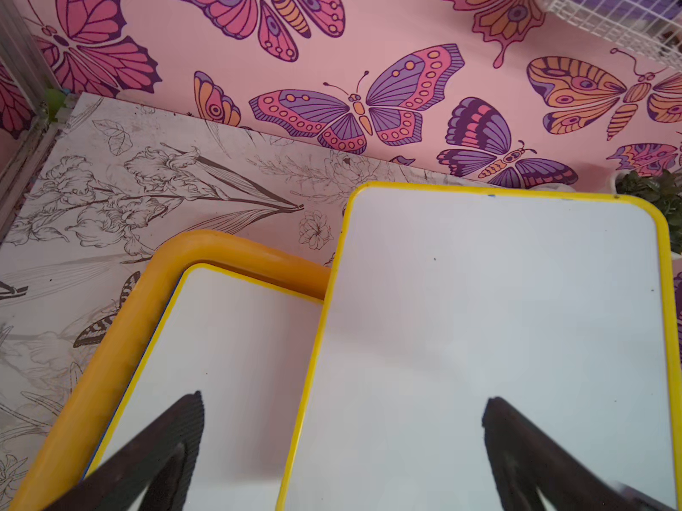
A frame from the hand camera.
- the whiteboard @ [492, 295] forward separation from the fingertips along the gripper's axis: 9.1 centimetres
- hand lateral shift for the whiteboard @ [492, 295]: right 9.6 centimetres
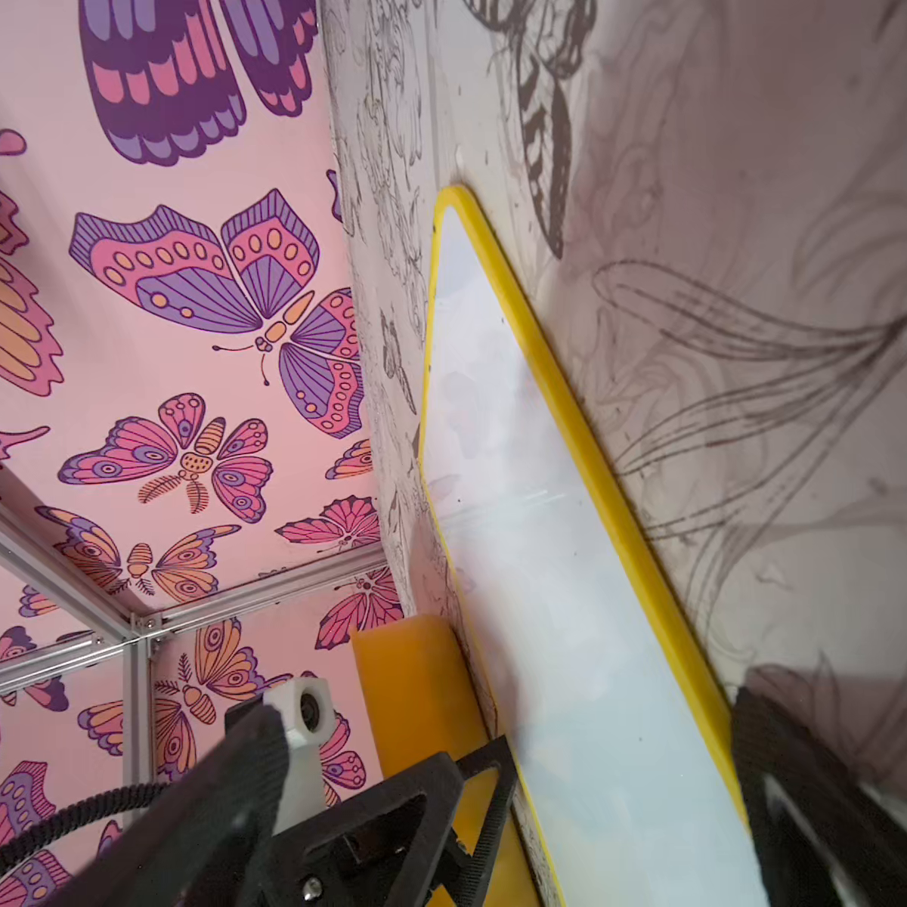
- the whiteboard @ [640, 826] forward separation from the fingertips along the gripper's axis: 2.8 centimetres
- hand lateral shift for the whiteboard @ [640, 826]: right 3.9 centimetres
